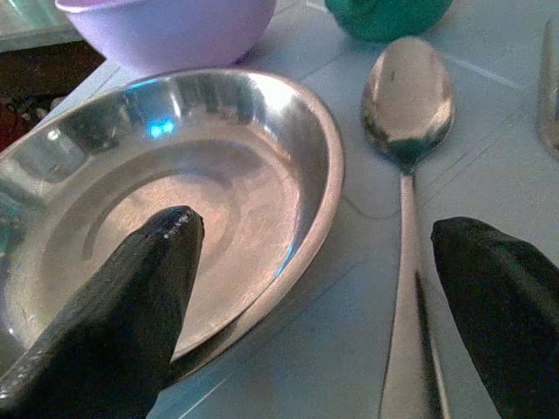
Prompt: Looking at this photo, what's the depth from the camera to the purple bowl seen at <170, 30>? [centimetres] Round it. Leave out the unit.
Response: 19

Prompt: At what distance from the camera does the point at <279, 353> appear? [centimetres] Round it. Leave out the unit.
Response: 11

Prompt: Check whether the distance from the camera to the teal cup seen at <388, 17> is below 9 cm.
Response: No

